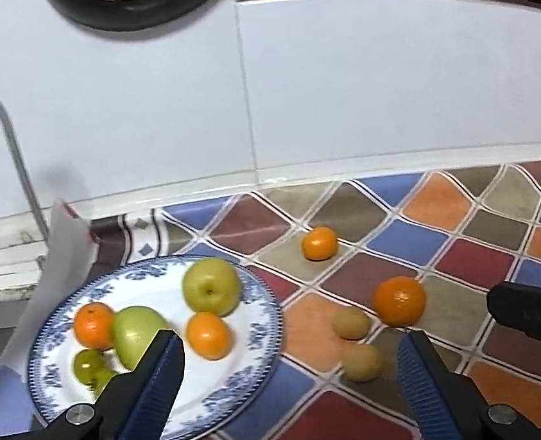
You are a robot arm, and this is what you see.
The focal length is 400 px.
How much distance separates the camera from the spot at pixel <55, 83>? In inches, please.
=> approx. 15in
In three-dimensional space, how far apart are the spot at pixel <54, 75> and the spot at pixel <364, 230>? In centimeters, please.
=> approx. 38cm
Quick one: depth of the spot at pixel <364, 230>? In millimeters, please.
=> approx. 416mm
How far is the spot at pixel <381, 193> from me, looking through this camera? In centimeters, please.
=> approx. 43cm
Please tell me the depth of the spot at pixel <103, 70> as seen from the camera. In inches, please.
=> approx. 15in
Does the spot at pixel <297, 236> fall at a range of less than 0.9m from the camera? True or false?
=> true
